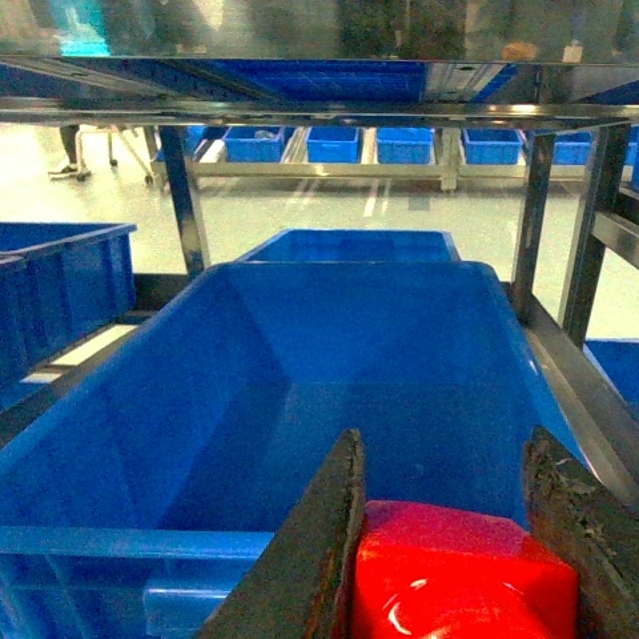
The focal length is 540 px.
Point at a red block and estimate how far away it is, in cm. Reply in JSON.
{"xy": [463, 586], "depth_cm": 6.9}
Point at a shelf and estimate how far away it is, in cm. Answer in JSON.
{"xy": [579, 286], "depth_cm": 101.3}
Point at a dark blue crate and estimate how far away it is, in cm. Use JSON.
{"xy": [296, 388], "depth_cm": 68.5}
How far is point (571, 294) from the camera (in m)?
1.023
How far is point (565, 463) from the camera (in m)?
0.084
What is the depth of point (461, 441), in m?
0.576
